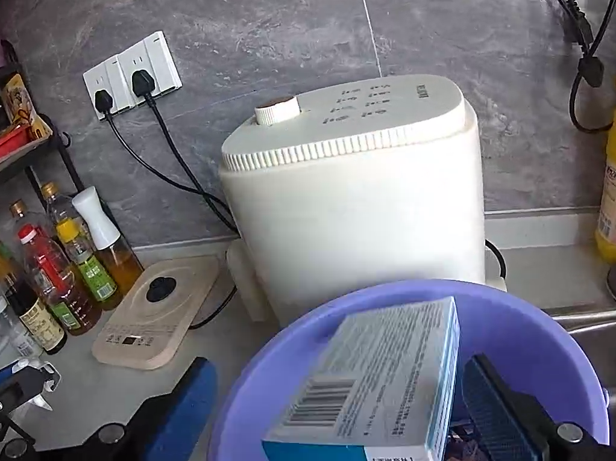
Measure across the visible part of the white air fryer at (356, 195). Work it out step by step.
Real size ≈ 18.2 cm
Edge pixels: (236, 221), (481, 168)
Size in the image = sqrt((481 - 236)^2 + (221 - 168)^2) = 251 px
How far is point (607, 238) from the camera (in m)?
0.379
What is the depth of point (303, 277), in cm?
27.5
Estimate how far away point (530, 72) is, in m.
0.349
